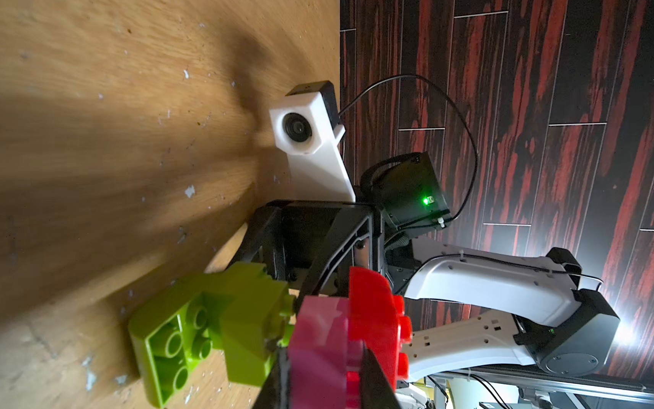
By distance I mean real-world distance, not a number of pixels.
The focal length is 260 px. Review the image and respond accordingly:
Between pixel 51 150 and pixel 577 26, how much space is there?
0.87m

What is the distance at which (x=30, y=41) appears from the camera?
0.07 metres

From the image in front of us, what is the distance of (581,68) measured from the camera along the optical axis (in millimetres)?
593

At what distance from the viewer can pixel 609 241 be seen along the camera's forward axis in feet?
2.12

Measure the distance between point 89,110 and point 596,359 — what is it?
499 millimetres

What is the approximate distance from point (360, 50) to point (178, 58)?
0.64 metres

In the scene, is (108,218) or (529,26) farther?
(529,26)

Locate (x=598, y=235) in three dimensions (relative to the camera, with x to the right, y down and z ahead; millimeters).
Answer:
(668, 73, 647)

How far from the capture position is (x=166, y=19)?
0.12 metres

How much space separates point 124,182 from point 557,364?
469 mm

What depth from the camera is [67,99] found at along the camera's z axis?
8.4cm

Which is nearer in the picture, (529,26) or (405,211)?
(405,211)

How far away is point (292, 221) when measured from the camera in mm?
204

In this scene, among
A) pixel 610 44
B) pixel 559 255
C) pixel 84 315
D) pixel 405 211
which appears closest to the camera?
pixel 84 315

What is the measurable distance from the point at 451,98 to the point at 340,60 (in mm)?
295

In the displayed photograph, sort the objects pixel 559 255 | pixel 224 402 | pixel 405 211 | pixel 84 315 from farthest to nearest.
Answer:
pixel 559 255, pixel 405 211, pixel 224 402, pixel 84 315

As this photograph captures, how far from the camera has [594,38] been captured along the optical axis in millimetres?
579

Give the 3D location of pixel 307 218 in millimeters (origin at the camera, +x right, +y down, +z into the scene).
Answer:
(-15, 11, 200)

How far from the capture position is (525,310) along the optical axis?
305mm

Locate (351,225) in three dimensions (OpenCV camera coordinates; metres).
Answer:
(0.017, 0.014, 0.176)

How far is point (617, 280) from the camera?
65.7 cm

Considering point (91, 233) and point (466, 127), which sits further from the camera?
point (466, 127)

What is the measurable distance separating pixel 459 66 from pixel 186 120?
2.258 feet
